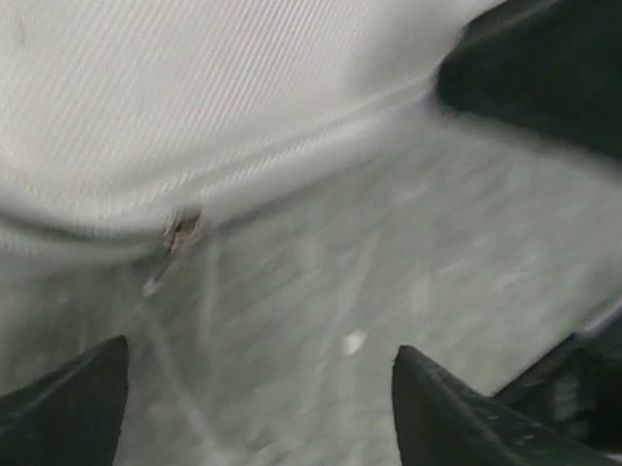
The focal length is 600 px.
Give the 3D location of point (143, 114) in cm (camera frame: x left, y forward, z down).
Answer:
(3.6, 13.2, -2.6)

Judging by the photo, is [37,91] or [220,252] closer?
[37,91]

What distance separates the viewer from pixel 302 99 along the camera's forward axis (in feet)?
0.533

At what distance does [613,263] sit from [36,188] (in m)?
0.444

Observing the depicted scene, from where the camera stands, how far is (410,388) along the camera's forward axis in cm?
12.9

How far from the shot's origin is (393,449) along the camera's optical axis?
0.978ft

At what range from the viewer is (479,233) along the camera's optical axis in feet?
1.173

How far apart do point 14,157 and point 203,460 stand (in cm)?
15.9

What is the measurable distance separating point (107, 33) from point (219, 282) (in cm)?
13.3

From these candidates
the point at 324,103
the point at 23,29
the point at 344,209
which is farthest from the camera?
the point at 344,209

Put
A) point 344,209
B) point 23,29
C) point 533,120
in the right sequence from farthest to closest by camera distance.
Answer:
1. point 344,209
2. point 533,120
3. point 23,29

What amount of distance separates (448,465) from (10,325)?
15.5 centimetres

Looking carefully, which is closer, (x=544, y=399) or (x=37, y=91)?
(x=37, y=91)

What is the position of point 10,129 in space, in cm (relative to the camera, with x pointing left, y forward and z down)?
(5.7, 11.4, -2.0)

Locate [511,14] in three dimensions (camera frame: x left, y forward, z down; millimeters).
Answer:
(-43, 135, -46)

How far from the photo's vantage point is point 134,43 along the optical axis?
0.131 m

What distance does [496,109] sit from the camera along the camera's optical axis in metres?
0.141

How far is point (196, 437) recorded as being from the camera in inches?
9.10

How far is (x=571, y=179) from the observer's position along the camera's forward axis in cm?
42.9

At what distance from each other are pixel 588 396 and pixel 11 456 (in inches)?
15.22

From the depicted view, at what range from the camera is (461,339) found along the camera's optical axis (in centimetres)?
33.9

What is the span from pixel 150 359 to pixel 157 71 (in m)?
0.124

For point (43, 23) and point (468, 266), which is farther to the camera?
point (468, 266)
